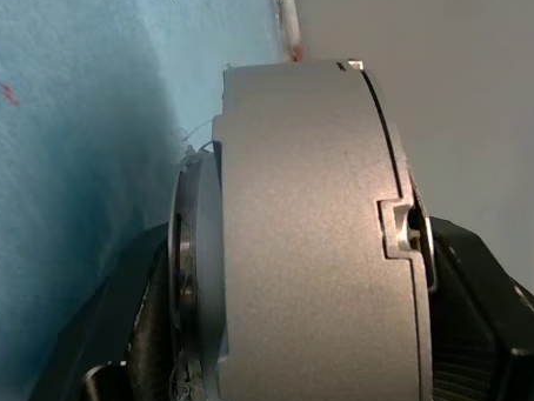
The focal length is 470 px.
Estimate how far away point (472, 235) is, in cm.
8.1
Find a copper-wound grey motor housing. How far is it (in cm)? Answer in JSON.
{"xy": [301, 239], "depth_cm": 6.8}
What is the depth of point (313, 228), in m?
0.068
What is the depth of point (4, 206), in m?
0.078
